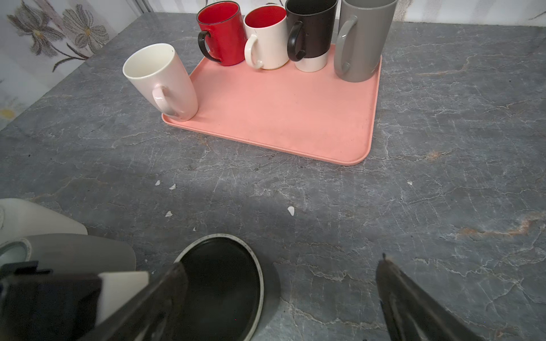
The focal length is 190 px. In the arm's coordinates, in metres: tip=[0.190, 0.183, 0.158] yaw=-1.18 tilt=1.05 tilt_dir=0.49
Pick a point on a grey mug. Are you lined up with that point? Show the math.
Grey mug: pixel (364, 16)
Where the gripper would land if lowered straight down: (301, 286)
Offset right in the picture ≈ 0.119 m
Offset up in the picture ≈ 0.300 m
Picture right, in the arm's axes = (cos(yaw), sin(yaw)) = (cos(-1.18), sin(-1.18)) = (0.381, -0.925)
Picture up, in the arm's axes = (-sin(yaw), cos(yaw)) = (0.925, 0.381)
Move = offset right × picture right + offset up × picture up = 0.119 × (0.381, -0.925) + 0.300 × (0.925, 0.381) = (0.323, 0.004) m
Goal = tip + move = (0.190, 0.183) + (0.323, 0.004) = (0.513, 0.187) m
Distance to move = √(0.323² + 0.004²) = 0.323 m
Lined up (within 0.02 m)? 0.323 ≥ 0.02, so no
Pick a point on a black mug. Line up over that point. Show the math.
Black mug: pixel (302, 25)
Where the gripper would land if lowered straight down: (301, 286)
Offset right in the picture ≈ 0.034 m
Offset up in the picture ≈ 0.334 m
Picture right, in the arm's axes = (cos(yaw), sin(yaw)) = (cos(-1.18), sin(-1.18)) = (0.381, -0.925)
Picture up, in the arm's axes = (-sin(yaw), cos(yaw)) = (0.925, 0.381)
Move = offset right × picture right + offset up × picture up = 0.034 × (0.381, -0.925) + 0.334 × (0.925, 0.381) = (0.322, 0.096) m
Goal = tip + move = (0.190, 0.183) + (0.322, 0.096) = (0.512, 0.279) m
Distance to move = √(0.322² + 0.096²) = 0.336 m
Lined up before moving (within 0.02 m)? 0.336 ≥ 0.02, so no
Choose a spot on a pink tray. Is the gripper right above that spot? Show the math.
Pink tray: pixel (289, 110)
Where the gripper would land if lowered straight down: (301, 286)
Offset right in the picture ≈ -0.002 m
Offset up in the picture ≈ 0.254 m
Picture right, in the arm's axes = (cos(yaw), sin(yaw)) = (cos(-1.18), sin(-1.18)) = (0.381, -0.925)
Picture up, in the arm's axes = (-sin(yaw), cos(yaw)) = (0.925, 0.381)
Move = offset right × picture right + offset up × picture up = -0.002 × (0.381, -0.925) + 0.254 × (0.925, 0.381) = (0.234, 0.099) m
Goal = tip + move = (0.190, 0.183) + (0.234, 0.099) = (0.424, 0.282) m
Distance to move = √(0.234² + 0.099²) = 0.254 m
Lined up (within 0.02 m)? 0.254 ≥ 0.02, so no
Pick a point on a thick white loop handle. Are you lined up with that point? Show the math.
Thick white loop handle: pixel (253, 39)
Where the gripper would land if lowered straight down: (301, 286)
Offset right in the picture ≈ -0.054 m
Offset up in the picture ≈ 0.359 m
Picture right, in the arm's axes = (cos(yaw), sin(yaw)) = (cos(-1.18), sin(-1.18)) = (0.381, -0.925)
Picture up, in the arm's axes = (-sin(yaw), cos(yaw)) = (0.925, 0.381)
Move = offset right × picture right + offset up × picture up = -0.054 × (0.381, -0.925) + 0.359 × (0.925, 0.381) = (0.312, 0.187) m
Goal = tip + move = (0.190, 0.183) + (0.312, 0.187) = (0.502, 0.370) m
Distance to move = √(0.312² + 0.187²) = 0.364 m
Lined up (within 0.02 m)? 0.364 ≥ 0.02, so no
